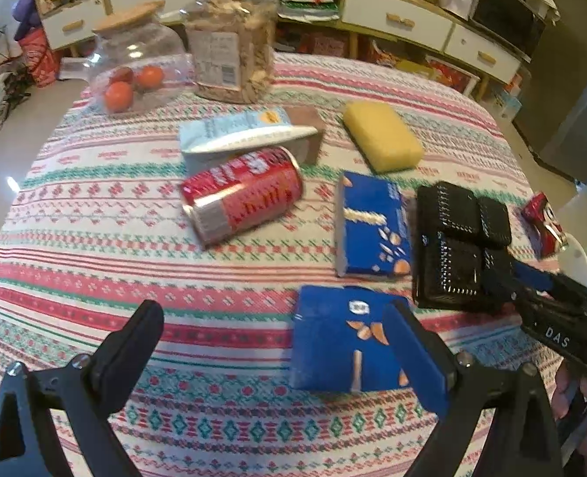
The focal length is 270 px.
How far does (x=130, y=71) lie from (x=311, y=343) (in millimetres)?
340

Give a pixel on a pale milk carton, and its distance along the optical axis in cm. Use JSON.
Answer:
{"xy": [249, 132], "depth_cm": 19.5}

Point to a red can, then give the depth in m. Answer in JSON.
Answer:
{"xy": [245, 196], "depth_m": 0.174}

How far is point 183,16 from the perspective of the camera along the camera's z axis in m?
0.19

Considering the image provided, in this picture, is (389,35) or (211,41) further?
(389,35)

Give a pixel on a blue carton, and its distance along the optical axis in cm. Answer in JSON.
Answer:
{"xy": [345, 343], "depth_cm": 16.0}

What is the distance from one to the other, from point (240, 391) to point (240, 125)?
19.5 centimetres

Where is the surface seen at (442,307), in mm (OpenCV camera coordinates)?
(128, 60, 202)

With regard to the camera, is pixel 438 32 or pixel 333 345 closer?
pixel 333 345

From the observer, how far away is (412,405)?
0.16 metres

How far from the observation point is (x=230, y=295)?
0.610 ft

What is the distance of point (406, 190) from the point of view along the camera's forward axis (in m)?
0.26

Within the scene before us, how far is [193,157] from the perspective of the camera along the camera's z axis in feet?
0.62

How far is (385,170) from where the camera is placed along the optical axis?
255 mm

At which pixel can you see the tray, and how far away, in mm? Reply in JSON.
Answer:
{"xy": [455, 238], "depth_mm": 194}

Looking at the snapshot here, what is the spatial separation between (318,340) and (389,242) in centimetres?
9.3

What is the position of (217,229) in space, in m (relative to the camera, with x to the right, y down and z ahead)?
(-0.050, -0.006, 0.174)

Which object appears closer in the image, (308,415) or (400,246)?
(308,415)

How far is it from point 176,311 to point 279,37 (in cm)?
104.8

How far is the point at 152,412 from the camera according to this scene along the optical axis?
0.452 feet

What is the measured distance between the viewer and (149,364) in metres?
0.15
